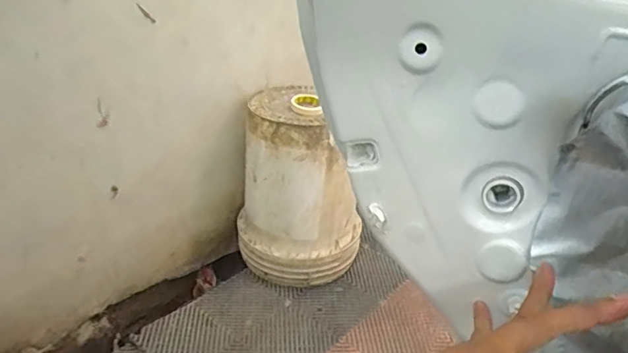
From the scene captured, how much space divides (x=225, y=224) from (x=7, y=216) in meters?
0.64

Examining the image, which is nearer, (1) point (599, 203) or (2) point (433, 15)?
(2) point (433, 15)

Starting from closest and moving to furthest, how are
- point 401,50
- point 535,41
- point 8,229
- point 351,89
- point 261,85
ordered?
point 535,41
point 401,50
point 351,89
point 8,229
point 261,85

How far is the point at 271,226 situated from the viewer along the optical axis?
1.52 meters

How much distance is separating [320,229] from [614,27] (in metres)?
1.21

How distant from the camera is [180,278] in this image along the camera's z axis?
158.8 centimetres

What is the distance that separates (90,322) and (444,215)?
1.23 m

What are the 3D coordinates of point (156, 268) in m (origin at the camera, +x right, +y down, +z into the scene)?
(-0.456, 0.267, 1.471)

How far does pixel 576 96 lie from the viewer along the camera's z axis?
13.16 inches

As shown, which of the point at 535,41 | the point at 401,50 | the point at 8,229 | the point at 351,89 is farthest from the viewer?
the point at 8,229

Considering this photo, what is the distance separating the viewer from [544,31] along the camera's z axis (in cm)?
31.9

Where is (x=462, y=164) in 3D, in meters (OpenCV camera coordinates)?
(0.115, -0.009, 0.391)

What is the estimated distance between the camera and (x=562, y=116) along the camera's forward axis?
1.136ft

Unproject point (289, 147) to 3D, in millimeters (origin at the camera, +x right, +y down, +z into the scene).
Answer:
(-66, -79, 1359)

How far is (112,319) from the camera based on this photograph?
4.740 feet

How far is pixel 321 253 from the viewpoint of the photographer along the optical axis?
1502 mm

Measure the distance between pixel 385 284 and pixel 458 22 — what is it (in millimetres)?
1349

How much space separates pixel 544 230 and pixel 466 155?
87mm

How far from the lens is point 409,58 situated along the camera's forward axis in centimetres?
35.8

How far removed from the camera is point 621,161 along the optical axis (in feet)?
1.17

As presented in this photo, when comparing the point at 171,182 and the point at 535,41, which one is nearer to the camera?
the point at 535,41

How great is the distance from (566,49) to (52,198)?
1.20 meters

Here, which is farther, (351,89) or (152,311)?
(152,311)
